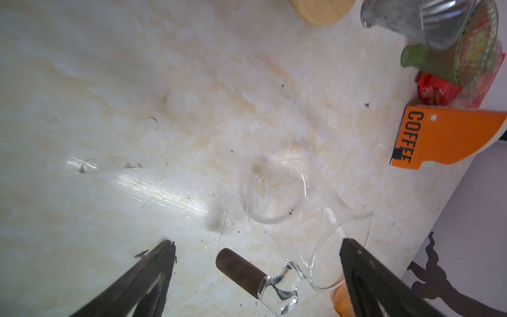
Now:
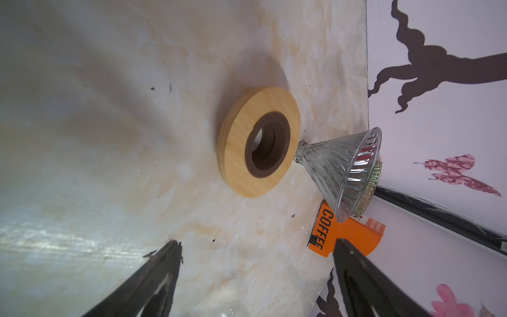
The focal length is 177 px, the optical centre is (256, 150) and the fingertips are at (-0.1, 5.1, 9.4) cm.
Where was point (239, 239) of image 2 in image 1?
[306, 100]
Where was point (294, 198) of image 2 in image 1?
[367, 80]
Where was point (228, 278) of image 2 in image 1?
[299, 144]
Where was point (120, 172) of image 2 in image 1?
out of view
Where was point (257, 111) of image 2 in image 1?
out of view
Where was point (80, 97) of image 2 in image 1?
out of view
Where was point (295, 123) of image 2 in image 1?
out of view
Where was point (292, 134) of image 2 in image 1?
out of view
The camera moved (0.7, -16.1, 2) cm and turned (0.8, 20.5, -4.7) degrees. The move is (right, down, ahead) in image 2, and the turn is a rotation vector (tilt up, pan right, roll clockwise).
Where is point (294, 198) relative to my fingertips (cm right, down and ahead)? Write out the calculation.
Same point in image 1: (367, 80)
Lens distortion: small, but non-square pixels can throw off triangulation
Depth: about 29.5 cm
Right of the camera: about 6.4 cm
Down from the camera: about 7.4 cm
From the fingertips = (right, down, depth) - fingertips = (6.4, 7.4, 29.5) - (-0.1, 5.1, 9.4) = (6.5, 2.3, 20.1) cm
Between the fingers? no
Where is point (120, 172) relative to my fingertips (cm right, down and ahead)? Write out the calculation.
Same point in image 1: out of view, so can't triangulate
Depth: about 11.4 cm
Right of the camera = (x - centre x) * depth / focal length = (120 - 256) * 11.4 / 177 = -8.8 cm
Down from the camera = (y - centre y) * depth / focal length = (172 - 150) * 11.4 / 177 = 1.4 cm
From the fingertips = (right, down, depth) - fingertips = (-8.8, 1.4, 11.4) - (-0.1, 5.1, 9.4) = (-8.7, -3.7, 2.0) cm
Between the fingers? no
